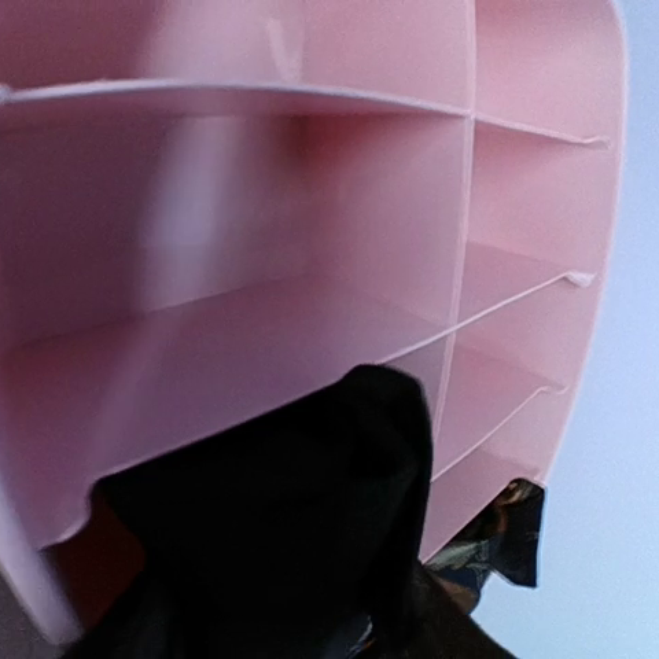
I need to know whether the pink divided tray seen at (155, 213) is less than 7 centimetres from the hand's fingertips. Write 1 for yes and 0 for no.
0

